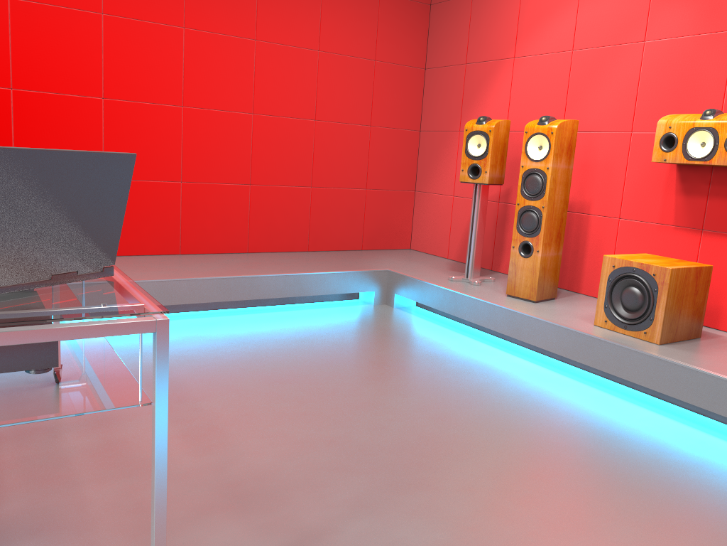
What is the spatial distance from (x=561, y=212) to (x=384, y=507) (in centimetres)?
233

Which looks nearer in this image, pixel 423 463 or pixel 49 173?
pixel 49 173

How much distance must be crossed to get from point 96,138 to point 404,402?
2.65m

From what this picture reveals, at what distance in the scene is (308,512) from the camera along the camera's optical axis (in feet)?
5.88

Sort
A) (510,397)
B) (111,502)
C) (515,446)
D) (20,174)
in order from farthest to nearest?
1. (510,397)
2. (515,446)
3. (111,502)
4. (20,174)

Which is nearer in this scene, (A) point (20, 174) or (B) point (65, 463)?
(A) point (20, 174)

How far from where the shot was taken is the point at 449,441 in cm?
231

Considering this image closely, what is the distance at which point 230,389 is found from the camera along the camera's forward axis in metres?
2.66

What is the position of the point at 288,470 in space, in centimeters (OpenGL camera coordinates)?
(-24, -63, -202)

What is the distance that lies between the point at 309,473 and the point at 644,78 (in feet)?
9.57

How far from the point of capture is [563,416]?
2627 millimetres

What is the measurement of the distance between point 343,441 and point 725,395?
151cm

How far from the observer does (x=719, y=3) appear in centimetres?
319

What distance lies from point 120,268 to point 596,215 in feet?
9.53

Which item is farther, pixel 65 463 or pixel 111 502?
pixel 65 463

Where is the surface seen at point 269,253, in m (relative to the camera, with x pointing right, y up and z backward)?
(-0.70, 0.15, -4.71)

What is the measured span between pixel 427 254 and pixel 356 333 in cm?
178

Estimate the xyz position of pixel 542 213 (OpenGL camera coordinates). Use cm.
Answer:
(100, 33, -353)

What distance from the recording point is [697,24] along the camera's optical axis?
10.8 ft

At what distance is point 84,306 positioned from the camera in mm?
1178

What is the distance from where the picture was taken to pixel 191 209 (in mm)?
4361

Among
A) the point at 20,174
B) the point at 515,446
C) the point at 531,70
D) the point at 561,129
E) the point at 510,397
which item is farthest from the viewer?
the point at 531,70

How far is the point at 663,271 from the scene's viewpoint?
2.85m
